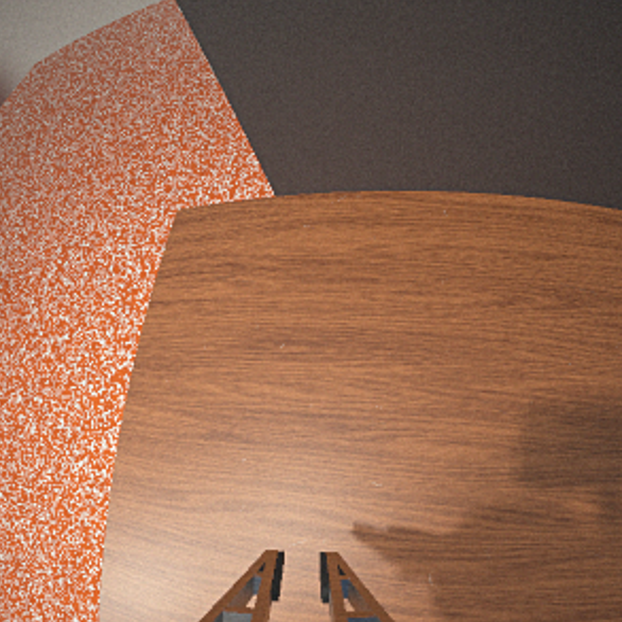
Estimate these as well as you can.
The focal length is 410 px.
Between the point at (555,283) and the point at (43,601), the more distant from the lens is the point at (43,601).
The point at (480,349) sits 222 mm from the camera.
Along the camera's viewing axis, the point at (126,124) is 2226 mm out.
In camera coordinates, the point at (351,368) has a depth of 234 mm.
